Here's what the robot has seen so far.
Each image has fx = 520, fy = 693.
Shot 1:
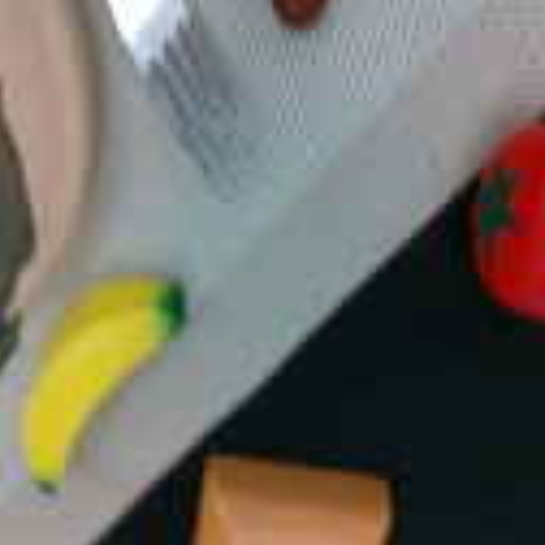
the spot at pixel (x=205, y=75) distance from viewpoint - 19.6 cm.
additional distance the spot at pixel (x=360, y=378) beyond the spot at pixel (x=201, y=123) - 3.5 cm.
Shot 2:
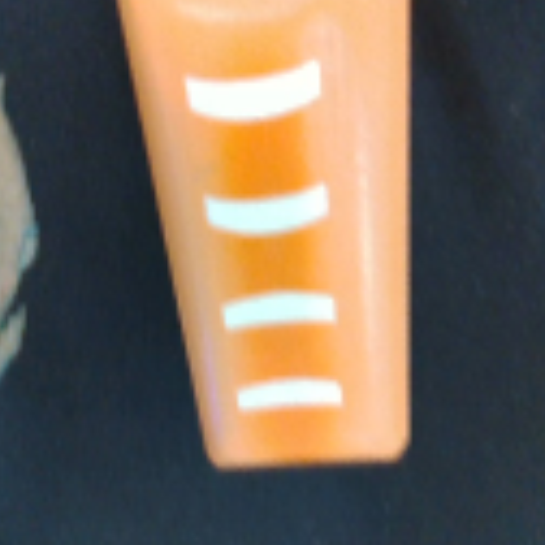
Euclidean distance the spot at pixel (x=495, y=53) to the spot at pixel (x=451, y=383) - 5.1 cm.
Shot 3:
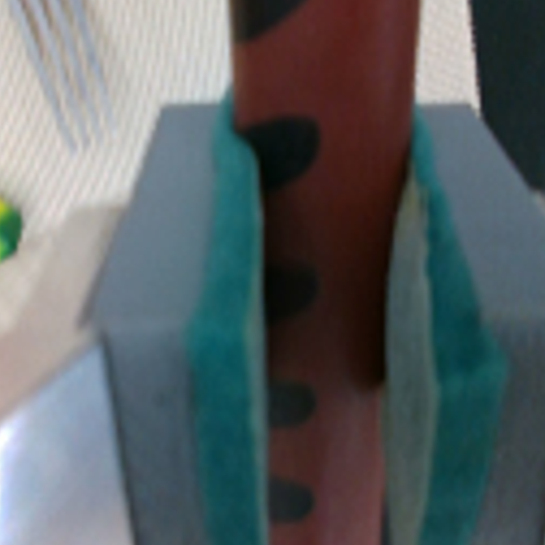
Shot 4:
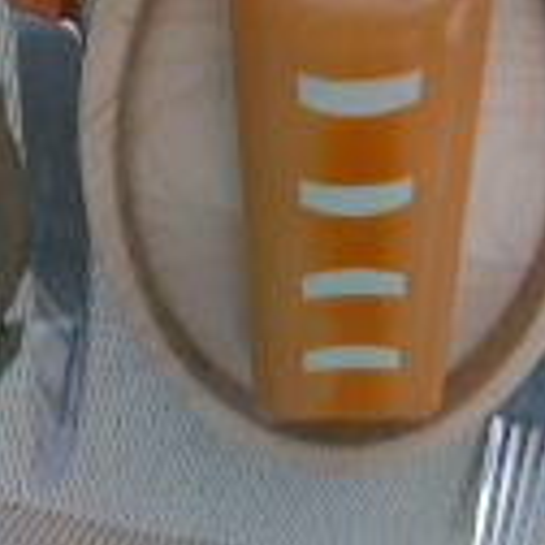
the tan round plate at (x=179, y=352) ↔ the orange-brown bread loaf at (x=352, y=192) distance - 6.4 cm.
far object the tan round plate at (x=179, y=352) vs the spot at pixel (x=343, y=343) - The tan round plate at (x=179, y=352).
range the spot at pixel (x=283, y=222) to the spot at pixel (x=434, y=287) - 3.3 cm.
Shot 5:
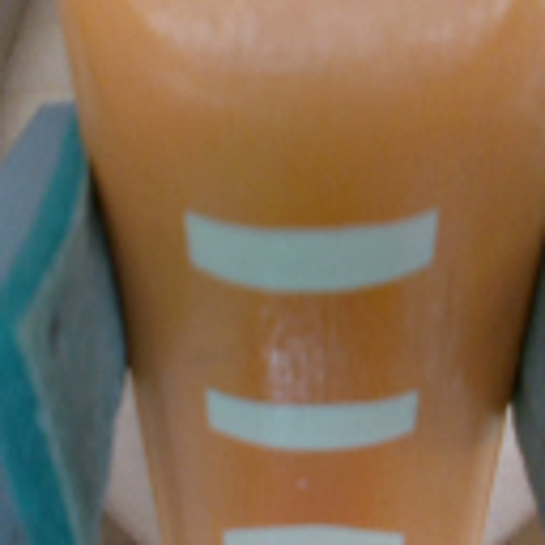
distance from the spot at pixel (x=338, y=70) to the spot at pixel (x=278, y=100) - 0.6 cm.
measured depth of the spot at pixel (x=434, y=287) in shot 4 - 10.8 cm.
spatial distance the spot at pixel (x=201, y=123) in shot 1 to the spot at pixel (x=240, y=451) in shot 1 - 12.5 cm.
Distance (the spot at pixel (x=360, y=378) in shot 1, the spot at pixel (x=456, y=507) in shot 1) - 7.3 cm.
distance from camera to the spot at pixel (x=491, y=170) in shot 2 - 9.7 cm.
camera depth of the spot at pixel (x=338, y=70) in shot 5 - 4.6 cm.
